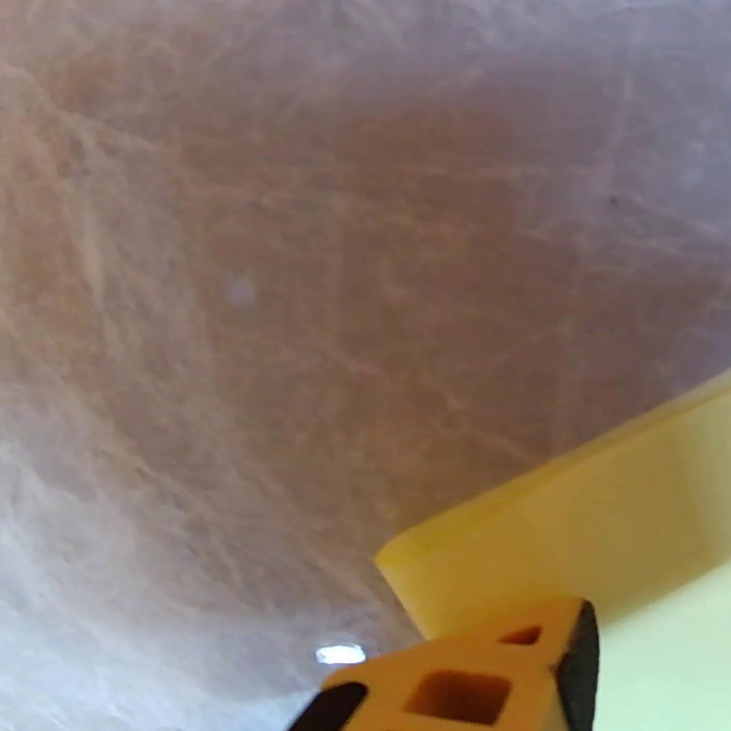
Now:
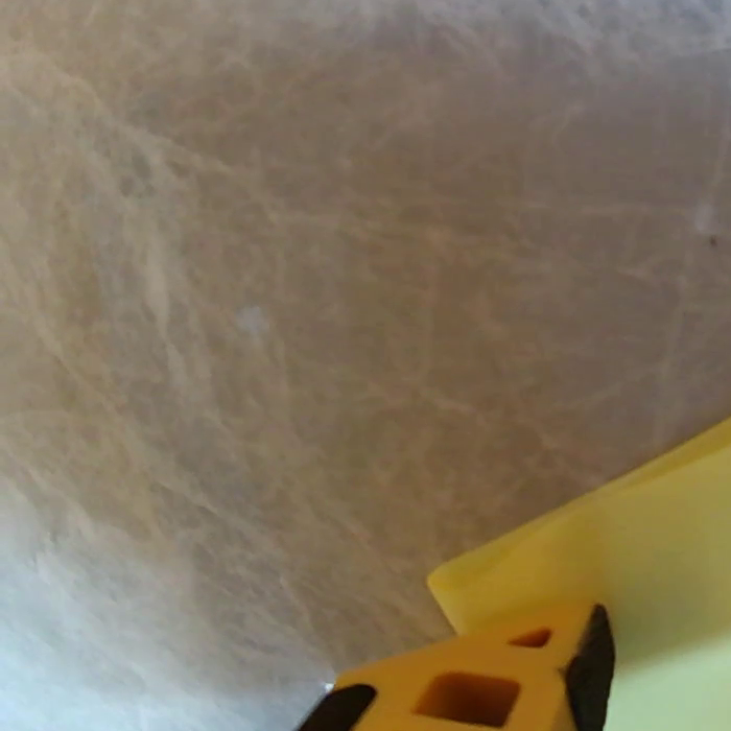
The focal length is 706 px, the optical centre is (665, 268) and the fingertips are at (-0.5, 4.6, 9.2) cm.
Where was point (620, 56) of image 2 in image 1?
[518, 20]
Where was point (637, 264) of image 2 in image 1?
[536, 225]
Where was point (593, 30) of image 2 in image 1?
out of view
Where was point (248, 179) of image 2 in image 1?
[169, 155]
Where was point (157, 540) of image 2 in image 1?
[102, 502]
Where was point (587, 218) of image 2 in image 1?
[485, 181]
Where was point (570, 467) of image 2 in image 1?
[476, 427]
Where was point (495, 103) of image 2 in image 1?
[395, 72]
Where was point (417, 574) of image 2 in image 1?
[337, 534]
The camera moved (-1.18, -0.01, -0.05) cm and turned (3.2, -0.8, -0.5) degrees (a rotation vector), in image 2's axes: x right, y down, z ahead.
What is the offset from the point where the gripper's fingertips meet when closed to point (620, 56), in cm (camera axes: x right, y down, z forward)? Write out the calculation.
In image 1: (518, 20)
Lens distortion: too large to triangulate
Depth by eye ≈ 8.8 cm
Right of the camera = (x − centre x) × depth / focal length = (620 − 665) × 8.8 / 706 = -0.6 cm
Down from the camera = (y − centre y) × depth / focal length = (56 − 268) × 8.8 / 706 = -2.6 cm
Offset = (right, down, depth) − fingertips = (-0.6, -2.6, 8.8) − (-0.5, 4.6, 9.2) = (-0.1, -7.2, -0.4) cm
Between the fingers? no
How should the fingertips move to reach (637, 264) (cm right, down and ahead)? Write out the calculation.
In image 1: (536, 225)
Lens distortion: small
With the camera's turn undone = (536, 225) rotated by (-3.2, 0.8, 0.5) degrees = (547, 263)
Shift in x = 547 − 637 = -90 px
Pixels from centre = 547 − 665 = -118 px
Depth = (focal length × move right − pixels from centre × move ahead) / shift = (706 × (-1.18) − (-118) × (-0.05)) / (-90) = (-833.08 − 5.9) / (-90) = -838.98 / (-90) = 9.3 cm
Right of the camera = (x − centre x) × depth / focal length = (637 − 665) × 9.3 / 706 = -0.4 cm
Down from the camera = (y − centre y) × depth / focal length = (264 − 268) × 9.3 / 706 = -0.1 cm
Offset = (right, down, depth) − fingertips = (-0.4, -0.1, 9.3) − (-0.5, 4.6, 9.2) = (0.1, -4.7, 0.1) cm
Between the fingers? no
